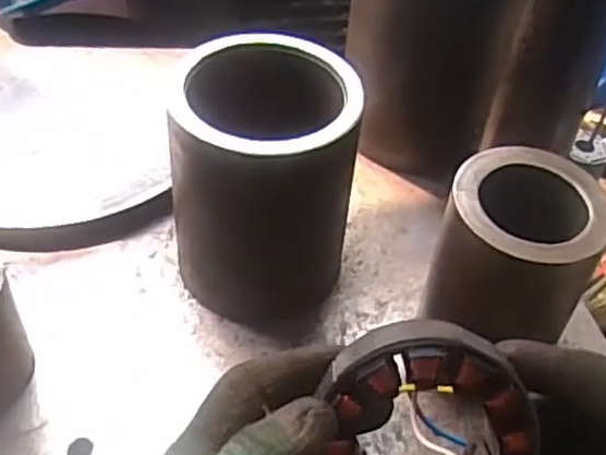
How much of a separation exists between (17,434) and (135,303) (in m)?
0.108

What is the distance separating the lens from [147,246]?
0.541m

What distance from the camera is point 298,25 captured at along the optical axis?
0.766 metres

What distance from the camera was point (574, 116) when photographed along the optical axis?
0.478 metres

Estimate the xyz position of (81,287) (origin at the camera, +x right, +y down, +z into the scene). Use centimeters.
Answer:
(-14.8, 4.0, 51.3)

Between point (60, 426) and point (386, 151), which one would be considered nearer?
point (60, 426)

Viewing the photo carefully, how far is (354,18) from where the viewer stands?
56.7 cm

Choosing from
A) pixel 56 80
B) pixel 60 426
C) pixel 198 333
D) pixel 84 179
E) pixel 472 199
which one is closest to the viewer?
pixel 472 199

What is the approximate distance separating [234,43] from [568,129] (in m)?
0.223

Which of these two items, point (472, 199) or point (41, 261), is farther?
point (41, 261)

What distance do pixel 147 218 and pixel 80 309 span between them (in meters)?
0.085

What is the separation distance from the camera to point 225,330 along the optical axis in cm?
49.8

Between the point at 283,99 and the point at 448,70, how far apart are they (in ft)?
0.626

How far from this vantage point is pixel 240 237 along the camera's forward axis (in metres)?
0.457

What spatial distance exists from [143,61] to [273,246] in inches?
10.17

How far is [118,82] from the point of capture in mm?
630

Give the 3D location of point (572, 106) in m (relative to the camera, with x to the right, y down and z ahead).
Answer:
(0.174, -0.078, 0.475)

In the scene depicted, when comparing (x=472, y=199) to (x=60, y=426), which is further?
(x=60, y=426)

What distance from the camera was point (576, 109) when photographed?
47.7cm

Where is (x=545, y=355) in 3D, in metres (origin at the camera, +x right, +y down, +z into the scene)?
(0.100, 0.052, 0.307)

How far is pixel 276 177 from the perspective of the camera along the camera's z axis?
420 mm

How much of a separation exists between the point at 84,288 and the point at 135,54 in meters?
0.228

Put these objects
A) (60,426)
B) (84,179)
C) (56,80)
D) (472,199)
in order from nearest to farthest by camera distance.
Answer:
(472,199)
(60,426)
(84,179)
(56,80)
